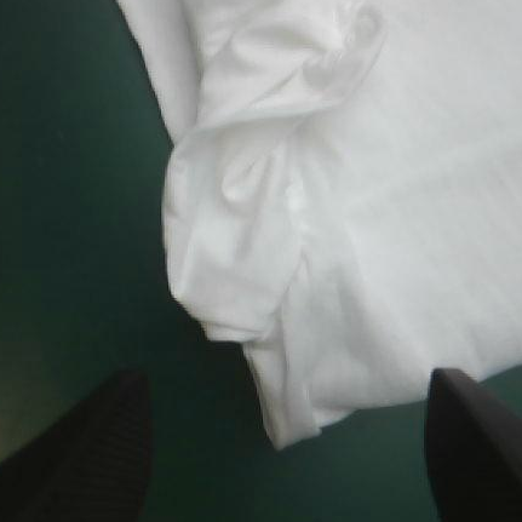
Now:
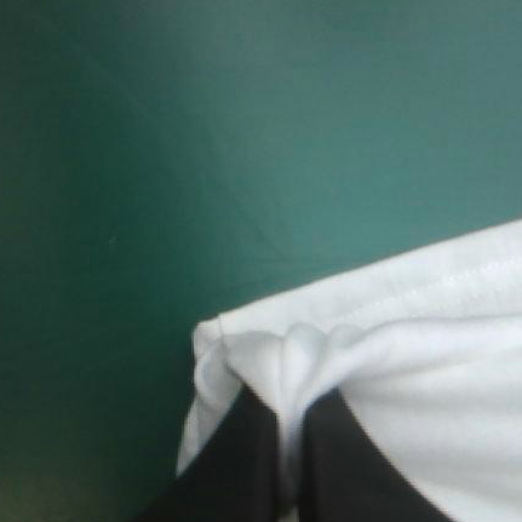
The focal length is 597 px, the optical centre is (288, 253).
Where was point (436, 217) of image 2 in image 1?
out of view
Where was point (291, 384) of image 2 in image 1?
moved
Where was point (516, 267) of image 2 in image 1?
out of view
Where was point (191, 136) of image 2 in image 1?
out of view
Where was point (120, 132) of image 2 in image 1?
out of view
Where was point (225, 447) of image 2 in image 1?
on the gripper
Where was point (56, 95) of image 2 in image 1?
out of view
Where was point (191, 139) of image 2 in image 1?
out of view
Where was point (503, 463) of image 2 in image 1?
out of view
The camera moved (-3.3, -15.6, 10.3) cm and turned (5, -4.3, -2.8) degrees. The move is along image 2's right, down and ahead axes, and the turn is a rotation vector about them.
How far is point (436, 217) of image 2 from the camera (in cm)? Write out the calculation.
Match in image 1: out of view, so can't triangulate
Estimated depth ≈ 18.1 cm
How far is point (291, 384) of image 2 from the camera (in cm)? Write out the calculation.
Match in image 1: it moved, so can't triangulate
Estimated depth ≈ 10.9 cm
